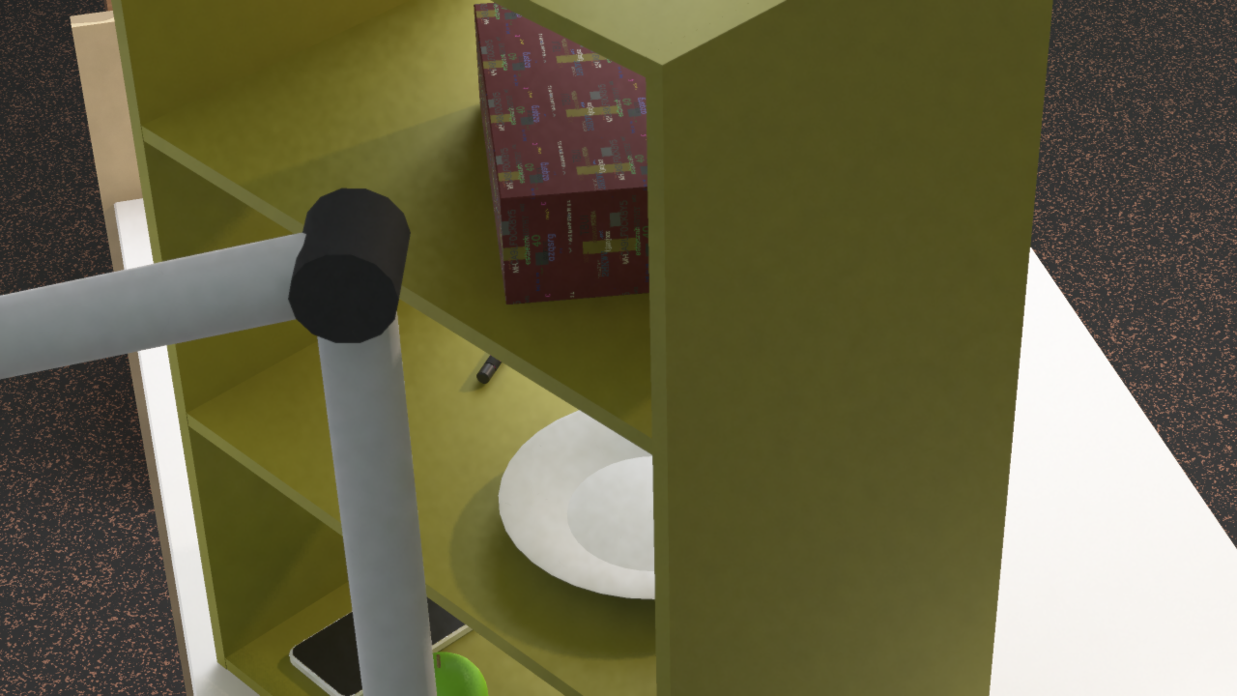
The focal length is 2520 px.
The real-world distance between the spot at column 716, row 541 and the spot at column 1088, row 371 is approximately 78 cm.
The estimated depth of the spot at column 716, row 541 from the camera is 131 cm.
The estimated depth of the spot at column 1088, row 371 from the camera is 202 cm.
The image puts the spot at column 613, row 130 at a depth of 135 cm.
